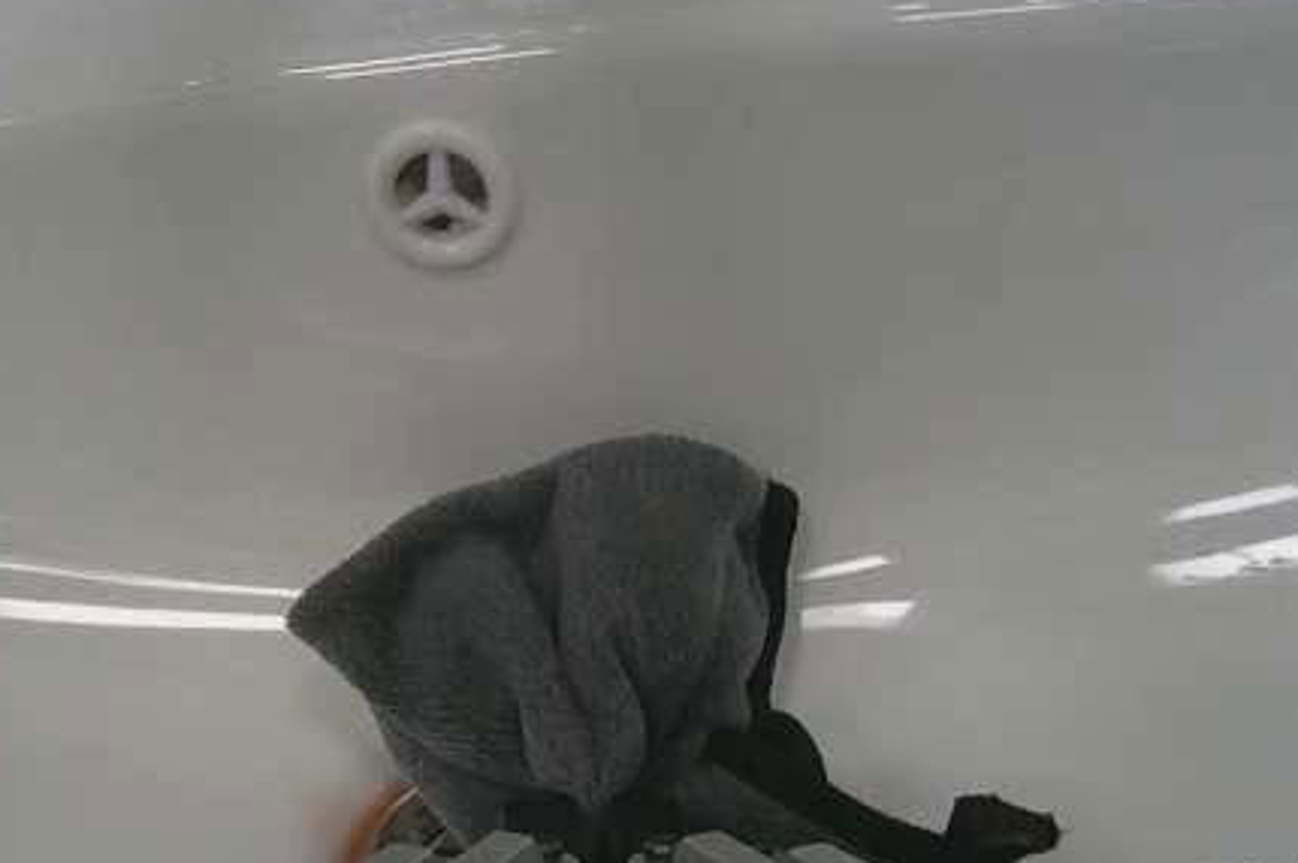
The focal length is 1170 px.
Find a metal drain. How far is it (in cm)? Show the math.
Location: (439, 179)
Edges: (369, 194), (514, 194)
Size in the image = 514 − 369 = 145 px
Real size ≈ 2.7 cm
Depth = focal length × real size ÷ size in the image = 1170 × 2.7 ÷ 145 = 21.8 cm
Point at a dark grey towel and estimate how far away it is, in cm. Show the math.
Location: (472, 659)
Edges: (501, 479), (613, 798)
Size in the image = √((613 − 501)² + (798 − 479)²) = 338 px
Real size ≈ 5.8 cm
Depth = focal length × real size ÷ size in the image = 1170 × 5.8 ÷ 338 = 20.1 cm
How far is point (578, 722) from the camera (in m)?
0.187
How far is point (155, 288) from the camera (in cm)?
23.3
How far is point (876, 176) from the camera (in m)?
0.202
